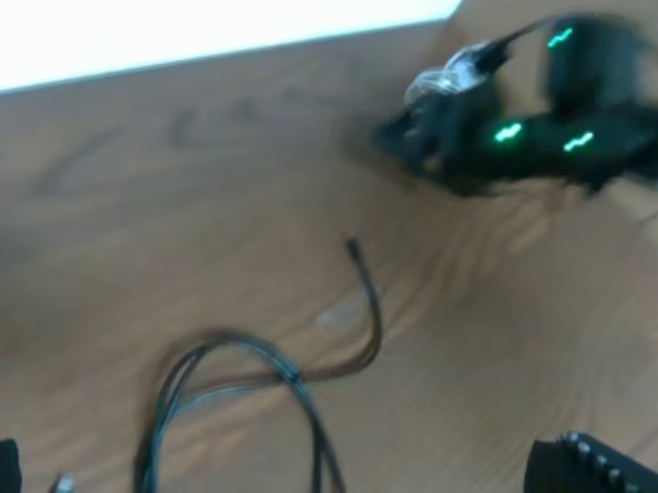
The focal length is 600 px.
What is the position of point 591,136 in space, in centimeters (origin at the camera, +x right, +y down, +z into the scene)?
(18.4, -7.8, 43.7)

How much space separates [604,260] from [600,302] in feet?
0.25

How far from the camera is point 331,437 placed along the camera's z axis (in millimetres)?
451

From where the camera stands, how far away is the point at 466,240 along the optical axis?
0.66 metres

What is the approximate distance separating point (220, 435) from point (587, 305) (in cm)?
46.6

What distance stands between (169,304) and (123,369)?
65mm

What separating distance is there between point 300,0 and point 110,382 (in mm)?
468

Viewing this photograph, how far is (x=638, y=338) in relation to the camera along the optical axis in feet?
2.30

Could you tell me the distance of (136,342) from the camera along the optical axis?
16.50 inches

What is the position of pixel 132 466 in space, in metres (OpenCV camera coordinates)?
(-0.128, 0.143, 0.372)

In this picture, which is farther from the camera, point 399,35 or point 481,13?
point 481,13

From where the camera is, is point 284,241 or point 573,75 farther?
point 284,241

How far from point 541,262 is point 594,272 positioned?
8.4 cm

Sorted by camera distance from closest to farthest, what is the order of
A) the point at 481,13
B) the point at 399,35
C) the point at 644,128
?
the point at 644,128, the point at 399,35, the point at 481,13

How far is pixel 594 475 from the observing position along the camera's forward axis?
88 mm

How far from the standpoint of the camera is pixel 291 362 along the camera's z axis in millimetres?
471

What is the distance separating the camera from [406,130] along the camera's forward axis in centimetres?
56.3

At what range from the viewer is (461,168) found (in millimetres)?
548

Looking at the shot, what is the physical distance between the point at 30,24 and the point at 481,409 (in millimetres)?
498

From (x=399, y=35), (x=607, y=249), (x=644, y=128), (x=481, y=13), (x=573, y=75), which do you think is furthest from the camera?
(x=481, y=13)

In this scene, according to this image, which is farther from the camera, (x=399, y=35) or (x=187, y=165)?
(x=399, y=35)

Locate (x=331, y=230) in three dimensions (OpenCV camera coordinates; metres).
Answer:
(0.001, -0.015, 0.572)

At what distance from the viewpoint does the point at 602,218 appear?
814mm
